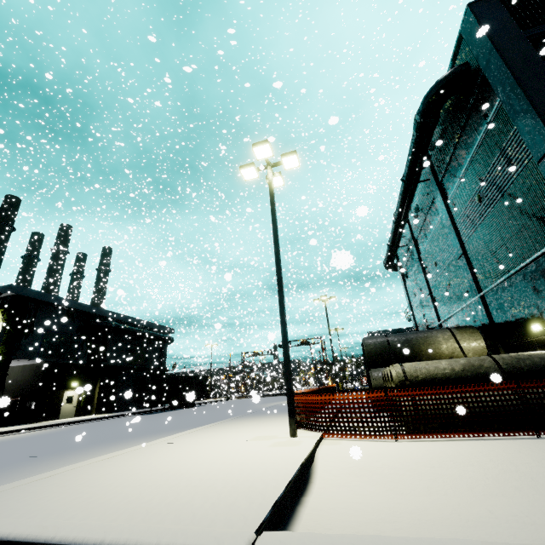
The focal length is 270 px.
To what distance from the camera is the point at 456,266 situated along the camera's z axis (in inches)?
664

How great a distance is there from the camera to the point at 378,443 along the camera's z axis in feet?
22.1

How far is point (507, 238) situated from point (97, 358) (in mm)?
35778

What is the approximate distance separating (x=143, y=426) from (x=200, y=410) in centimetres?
1174

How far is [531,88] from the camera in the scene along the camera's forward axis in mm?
8906

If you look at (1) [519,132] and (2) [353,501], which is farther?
(1) [519,132]

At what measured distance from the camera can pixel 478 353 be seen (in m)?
13.2

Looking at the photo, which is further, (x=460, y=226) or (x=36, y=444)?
(x=460, y=226)

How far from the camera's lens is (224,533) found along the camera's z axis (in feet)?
8.89

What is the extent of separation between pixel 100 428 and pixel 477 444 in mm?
19547

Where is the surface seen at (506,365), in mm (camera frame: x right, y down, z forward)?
(6588, 2628, 7680)

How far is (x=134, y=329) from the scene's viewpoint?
3319 cm

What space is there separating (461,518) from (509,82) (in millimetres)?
12882

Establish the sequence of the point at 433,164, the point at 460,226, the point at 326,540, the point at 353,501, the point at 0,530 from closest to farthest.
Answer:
1. the point at 326,540
2. the point at 0,530
3. the point at 353,501
4. the point at 460,226
5. the point at 433,164

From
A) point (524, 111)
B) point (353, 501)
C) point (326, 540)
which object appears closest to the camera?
point (326, 540)

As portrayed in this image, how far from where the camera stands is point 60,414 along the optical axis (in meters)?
25.2

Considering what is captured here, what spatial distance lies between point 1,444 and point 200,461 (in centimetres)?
1468

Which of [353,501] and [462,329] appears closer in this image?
[353,501]

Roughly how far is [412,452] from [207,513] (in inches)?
178

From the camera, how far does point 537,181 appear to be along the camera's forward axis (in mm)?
9344

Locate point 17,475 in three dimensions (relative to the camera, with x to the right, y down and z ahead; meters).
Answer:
(-6.50, 5.17, 6.94)

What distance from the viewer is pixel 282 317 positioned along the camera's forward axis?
8.78 metres

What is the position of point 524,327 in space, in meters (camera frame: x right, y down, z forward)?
(10.58, 2.30, 11.41)
